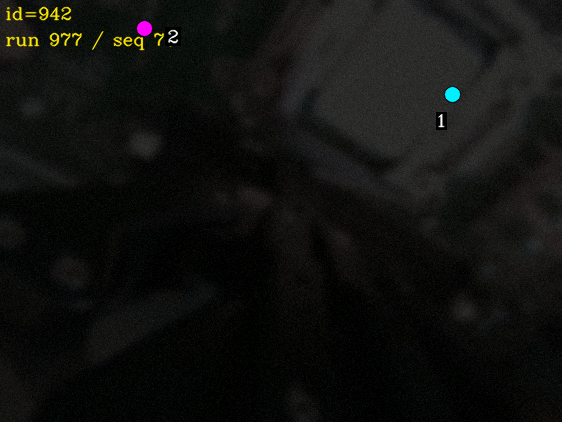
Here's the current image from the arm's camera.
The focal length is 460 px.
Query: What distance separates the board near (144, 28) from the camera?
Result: About 14.0 centimeters from the camera.
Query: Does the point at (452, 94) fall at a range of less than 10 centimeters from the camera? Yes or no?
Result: no
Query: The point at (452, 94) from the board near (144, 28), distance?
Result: That's roughly 10.1 centimeters.
